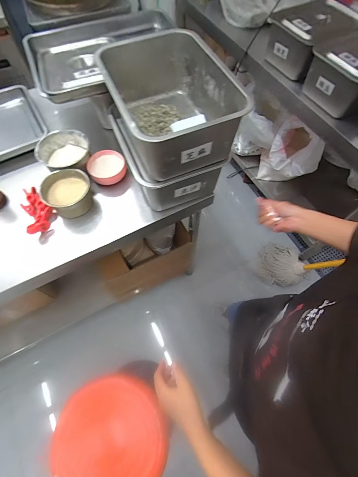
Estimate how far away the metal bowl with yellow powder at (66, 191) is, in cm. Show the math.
Edge pixels: (39, 194), (92, 194)
Real span ≈ 15.8 cm
Apparent span = 92 - 39 = 53 px
Focal length ≈ 240 px
Distance from the camera = focal length × real span / apparent span = 240 × 15.8 / 53 = 71.5 cm
